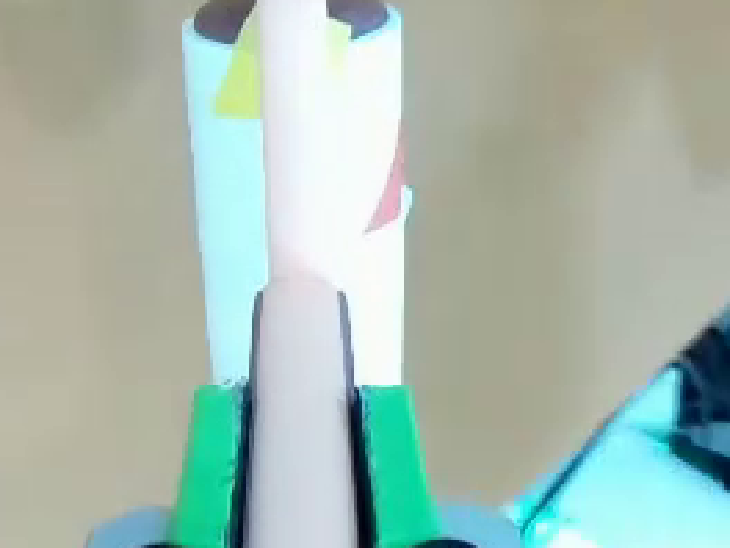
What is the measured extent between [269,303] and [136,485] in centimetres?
25.0

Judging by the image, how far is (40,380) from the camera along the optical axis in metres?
0.34

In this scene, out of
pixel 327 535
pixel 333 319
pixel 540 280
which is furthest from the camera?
pixel 540 280

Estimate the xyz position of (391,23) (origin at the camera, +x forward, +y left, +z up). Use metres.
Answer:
(0.172, -0.005, 0.044)

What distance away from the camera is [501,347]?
52.4cm

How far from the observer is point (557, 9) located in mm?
472

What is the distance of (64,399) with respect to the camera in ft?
1.13

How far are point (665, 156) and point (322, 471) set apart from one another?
504 mm

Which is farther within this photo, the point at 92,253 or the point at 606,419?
the point at 606,419

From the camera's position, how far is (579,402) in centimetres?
60.4

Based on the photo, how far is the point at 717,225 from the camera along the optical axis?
0.67 metres

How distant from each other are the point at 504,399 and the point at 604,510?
324 millimetres

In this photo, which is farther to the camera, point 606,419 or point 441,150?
point 606,419

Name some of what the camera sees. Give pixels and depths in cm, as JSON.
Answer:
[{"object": "roller", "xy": [294, 148], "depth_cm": 15.2}]

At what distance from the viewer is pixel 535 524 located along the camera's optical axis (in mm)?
808

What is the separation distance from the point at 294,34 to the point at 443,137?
29.6cm

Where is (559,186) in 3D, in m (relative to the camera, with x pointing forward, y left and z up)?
(0.518, -0.102, 0.044)

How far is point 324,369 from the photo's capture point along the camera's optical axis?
145 millimetres
